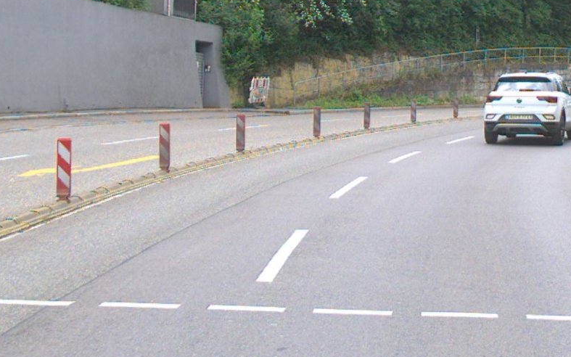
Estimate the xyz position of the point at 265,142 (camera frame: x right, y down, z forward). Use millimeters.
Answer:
(-428, -732, 25422)

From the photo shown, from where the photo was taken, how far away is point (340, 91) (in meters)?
46.3

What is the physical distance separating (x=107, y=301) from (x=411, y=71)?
143 ft

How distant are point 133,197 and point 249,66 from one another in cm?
2771

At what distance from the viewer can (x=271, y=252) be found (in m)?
10.3

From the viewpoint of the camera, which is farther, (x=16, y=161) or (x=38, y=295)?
(x=16, y=161)

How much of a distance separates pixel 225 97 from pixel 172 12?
3436mm

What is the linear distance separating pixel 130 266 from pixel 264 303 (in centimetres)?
186

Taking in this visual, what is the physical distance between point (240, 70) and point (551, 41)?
93.2ft

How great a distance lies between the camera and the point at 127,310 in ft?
25.6

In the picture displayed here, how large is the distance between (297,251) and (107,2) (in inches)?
1081

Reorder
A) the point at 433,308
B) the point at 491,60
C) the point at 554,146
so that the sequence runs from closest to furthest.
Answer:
the point at 433,308 → the point at 554,146 → the point at 491,60

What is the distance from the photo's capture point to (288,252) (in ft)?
34.0

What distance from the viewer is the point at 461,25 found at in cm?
5685

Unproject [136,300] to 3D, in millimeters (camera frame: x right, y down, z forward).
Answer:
(-992, 768, 8200)

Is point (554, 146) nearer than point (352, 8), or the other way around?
point (554, 146)

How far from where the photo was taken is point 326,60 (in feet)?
158

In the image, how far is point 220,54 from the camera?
41.4 meters

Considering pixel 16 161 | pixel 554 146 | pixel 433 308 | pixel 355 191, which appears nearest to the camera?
pixel 433 308

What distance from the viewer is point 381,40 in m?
50.8

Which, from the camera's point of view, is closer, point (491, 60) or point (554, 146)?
point (554, 146)

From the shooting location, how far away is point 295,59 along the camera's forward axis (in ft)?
152

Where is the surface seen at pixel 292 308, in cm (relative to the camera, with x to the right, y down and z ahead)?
(6, 81, 793)
